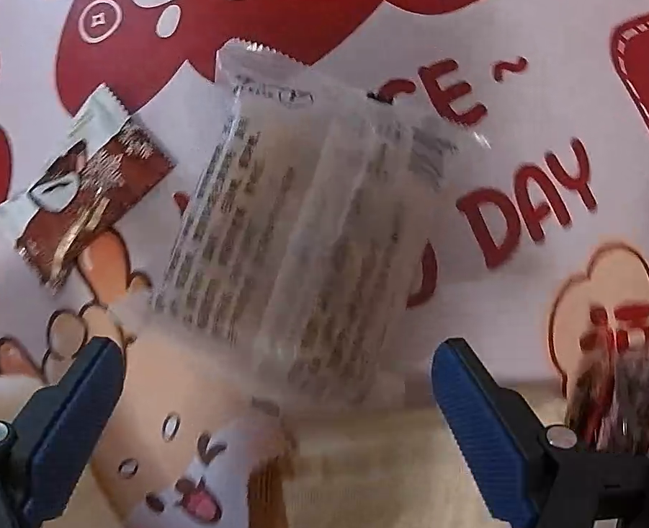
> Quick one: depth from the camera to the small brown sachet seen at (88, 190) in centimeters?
16.1 cm
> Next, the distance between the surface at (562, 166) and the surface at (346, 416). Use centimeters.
13.5 cm
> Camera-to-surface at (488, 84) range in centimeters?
17.3 cm
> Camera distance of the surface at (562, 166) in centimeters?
17.0 cm
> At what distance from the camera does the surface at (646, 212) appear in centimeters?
16.7 cm
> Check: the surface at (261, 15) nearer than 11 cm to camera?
no
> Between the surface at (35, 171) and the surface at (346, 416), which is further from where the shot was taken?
the surface at (35, 171)
